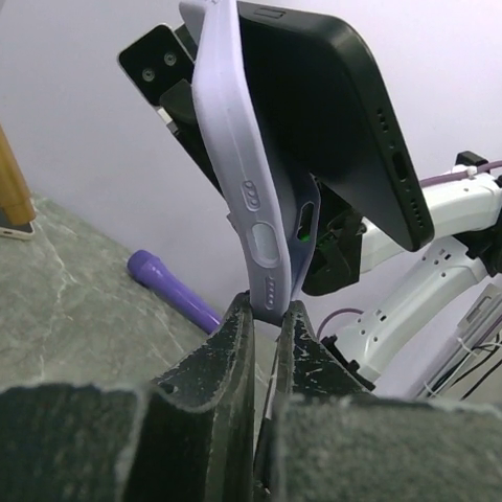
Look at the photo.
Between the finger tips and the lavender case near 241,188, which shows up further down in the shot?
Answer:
the finger tips
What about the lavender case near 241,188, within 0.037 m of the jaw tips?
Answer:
no
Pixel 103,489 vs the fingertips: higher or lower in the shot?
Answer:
lower
